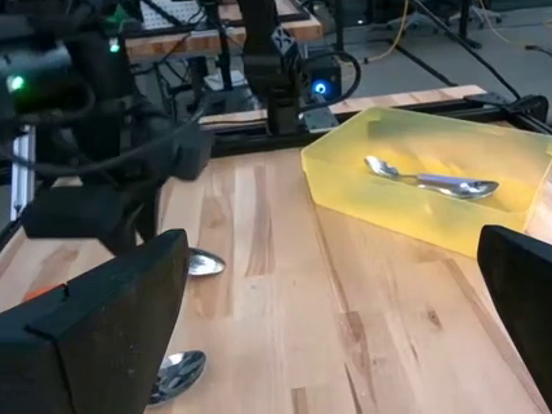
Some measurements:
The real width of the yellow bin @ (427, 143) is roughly 27.7 centimeters.
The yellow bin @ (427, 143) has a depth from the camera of 59.1 centimeters.
